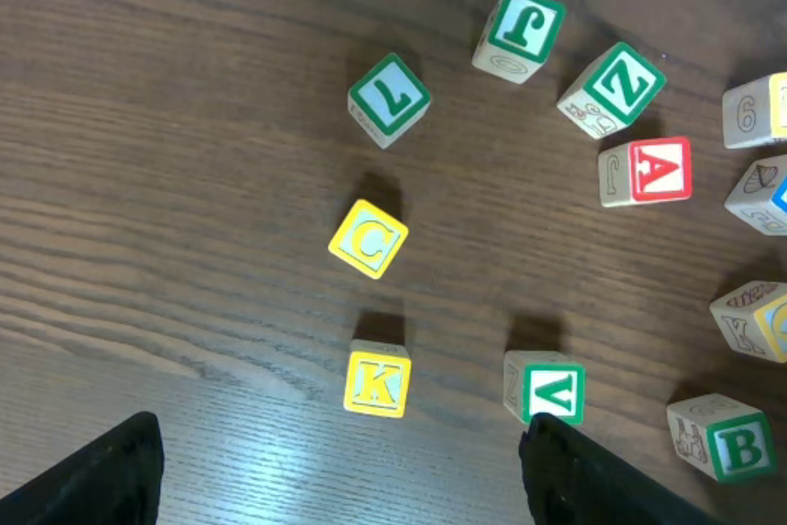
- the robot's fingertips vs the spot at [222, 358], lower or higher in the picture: Lower.
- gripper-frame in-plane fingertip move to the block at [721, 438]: 18.9 cm to the right / 10.7 cm down.
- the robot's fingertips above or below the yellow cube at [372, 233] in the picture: Below.
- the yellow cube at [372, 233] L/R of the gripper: Right.
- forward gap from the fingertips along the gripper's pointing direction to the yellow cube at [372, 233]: 14.8 cm.
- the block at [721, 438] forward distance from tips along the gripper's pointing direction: 10.6 cm.
